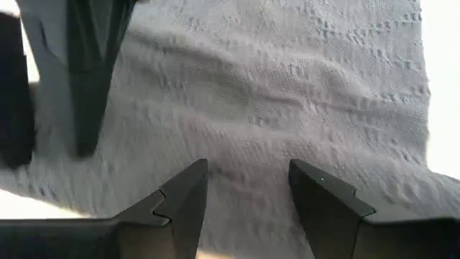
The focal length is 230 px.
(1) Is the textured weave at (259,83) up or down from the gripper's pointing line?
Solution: Up.
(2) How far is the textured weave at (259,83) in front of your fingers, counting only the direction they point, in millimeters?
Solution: ~46 millimeters.
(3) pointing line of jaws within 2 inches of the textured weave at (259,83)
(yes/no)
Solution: Yes.
